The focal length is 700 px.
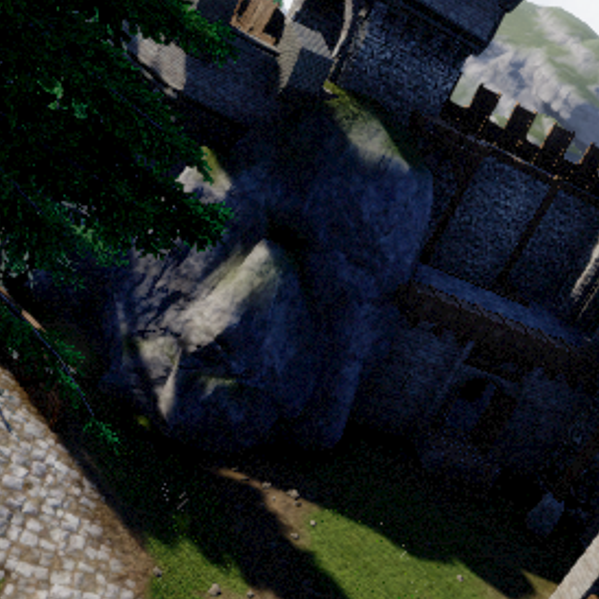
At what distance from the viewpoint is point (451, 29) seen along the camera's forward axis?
2502 centimetres

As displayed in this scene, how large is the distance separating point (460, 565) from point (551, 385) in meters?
8.64

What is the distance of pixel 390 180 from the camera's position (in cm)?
2347

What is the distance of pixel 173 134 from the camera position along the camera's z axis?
4.08 m

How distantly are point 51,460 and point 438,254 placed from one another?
19.7m

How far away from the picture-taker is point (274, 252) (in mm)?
21849

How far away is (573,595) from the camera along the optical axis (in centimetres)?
2035

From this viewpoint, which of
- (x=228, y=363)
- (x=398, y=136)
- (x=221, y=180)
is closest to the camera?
(x=228, y=363)

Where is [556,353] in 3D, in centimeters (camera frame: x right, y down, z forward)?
(982, 205, 2575)

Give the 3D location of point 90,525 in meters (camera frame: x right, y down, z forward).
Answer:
(-4.72, 5.22, 16.37)

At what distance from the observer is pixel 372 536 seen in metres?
20.7

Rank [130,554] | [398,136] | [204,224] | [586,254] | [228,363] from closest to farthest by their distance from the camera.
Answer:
1. [204,224]
2. [130,554]
3. [228,363]
4. [398,136]
5. [586,254]

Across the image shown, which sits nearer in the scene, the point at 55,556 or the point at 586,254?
the point at 55,556

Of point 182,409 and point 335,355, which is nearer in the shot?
point 182,409

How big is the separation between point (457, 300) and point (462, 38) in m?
9.58

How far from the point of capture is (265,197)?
891 inches

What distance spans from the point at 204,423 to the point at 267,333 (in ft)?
10.8

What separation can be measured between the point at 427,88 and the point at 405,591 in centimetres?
1783

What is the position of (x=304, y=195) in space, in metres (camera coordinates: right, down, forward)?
(0.27, -3.36, 23.01)

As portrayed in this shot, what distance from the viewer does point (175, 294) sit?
73.1ft

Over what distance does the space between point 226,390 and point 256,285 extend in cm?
331

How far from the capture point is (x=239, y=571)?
17719 millimetres

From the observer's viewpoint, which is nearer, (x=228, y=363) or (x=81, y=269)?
(x=228, y=363)
